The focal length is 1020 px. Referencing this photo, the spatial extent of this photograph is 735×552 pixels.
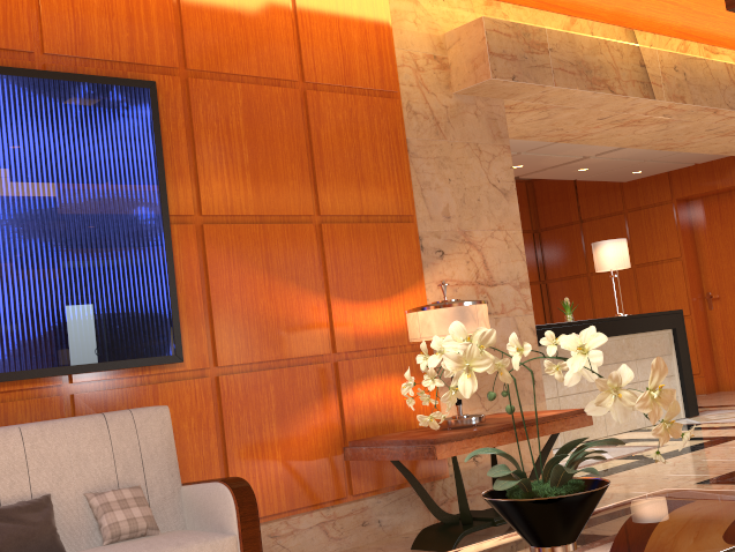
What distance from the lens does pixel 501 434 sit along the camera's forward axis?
17.6 ft

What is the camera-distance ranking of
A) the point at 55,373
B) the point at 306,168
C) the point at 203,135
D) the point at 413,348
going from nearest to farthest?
the point at 55,373 → the point at 203,135 → the point at 306,168 → the point at 413,348

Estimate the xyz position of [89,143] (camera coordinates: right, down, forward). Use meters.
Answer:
(-1.36, -0.65, 4.97)

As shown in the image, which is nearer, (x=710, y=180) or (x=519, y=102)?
(x=519, y=102)

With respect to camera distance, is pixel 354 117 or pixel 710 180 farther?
pixel 710 180

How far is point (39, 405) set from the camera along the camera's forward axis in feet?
15.4

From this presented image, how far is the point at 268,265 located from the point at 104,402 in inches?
47.8

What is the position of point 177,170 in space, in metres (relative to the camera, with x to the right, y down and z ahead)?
(-1.00, -0.55, 5.34)

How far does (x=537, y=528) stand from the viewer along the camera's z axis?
2.58 m

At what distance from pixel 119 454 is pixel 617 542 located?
2.60 meters

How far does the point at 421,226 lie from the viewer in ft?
21.4

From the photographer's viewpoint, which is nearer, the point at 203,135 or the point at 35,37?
the point at 35,37

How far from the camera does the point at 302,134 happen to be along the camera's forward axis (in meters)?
5.92

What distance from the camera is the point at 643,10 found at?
28.1ft

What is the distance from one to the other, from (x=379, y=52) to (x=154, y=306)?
235cm

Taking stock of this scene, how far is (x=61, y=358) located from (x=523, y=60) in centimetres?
374

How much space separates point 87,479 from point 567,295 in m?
11.9

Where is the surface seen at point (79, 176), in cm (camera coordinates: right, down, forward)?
(-139, -48, 491)

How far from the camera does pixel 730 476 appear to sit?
21.9 ft

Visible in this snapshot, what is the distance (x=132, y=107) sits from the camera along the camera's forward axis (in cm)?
515

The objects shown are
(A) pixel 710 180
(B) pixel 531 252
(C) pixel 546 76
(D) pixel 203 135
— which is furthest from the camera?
(B) pixel 531 252

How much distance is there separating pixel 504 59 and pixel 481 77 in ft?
0.70

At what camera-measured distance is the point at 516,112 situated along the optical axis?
25.2 feet
